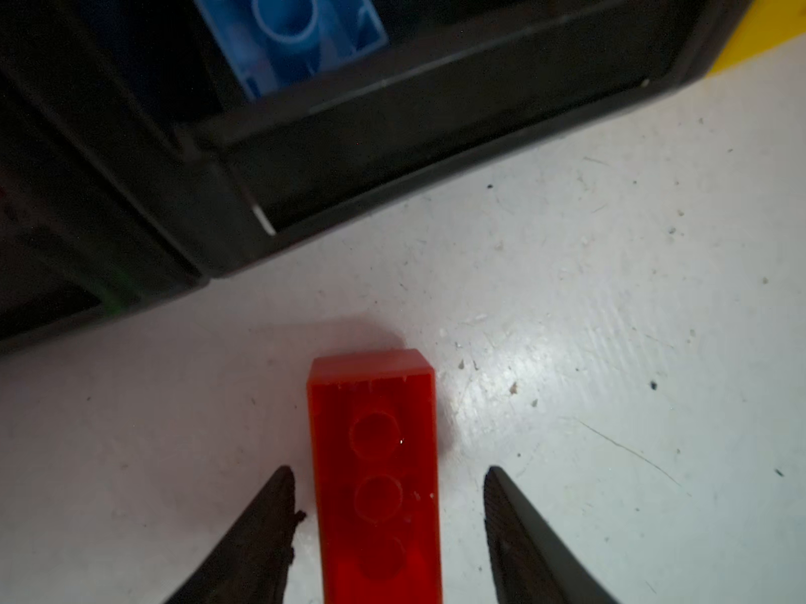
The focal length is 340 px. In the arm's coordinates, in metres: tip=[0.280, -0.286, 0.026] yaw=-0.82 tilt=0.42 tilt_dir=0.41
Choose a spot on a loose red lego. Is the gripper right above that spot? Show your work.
Loose red lego: pixel (374, 481)
Where the gripper would land: (384, 493)
Error right in the image ≈ -0.003 m
Error up in the image ≈ 0.006 m
Image right, in the arm's axes = (cos(yaw), sin(yaw)) = (cos(-0.82), sin(-0.82)) = (0.682, -0.731)
Image up, in the arm's axes = (-sin(yaw), cos(yaw)) = (0.731, 0.682)
Move = error right × image right + error up × image up = -0.003 × (0.682, -0.731) + 0.006 × (0.731, 0.682) = (0.002, 0.006) m
Goal = tip + move = (0.280, -0.286) + (0.002, 0.006) = (0.282, -0.280) m
Length of the move = √(0.002² + 0.006²) = 0.006 m
Lined up (within 0.02 m)? 0.006 < 0.02, so yes
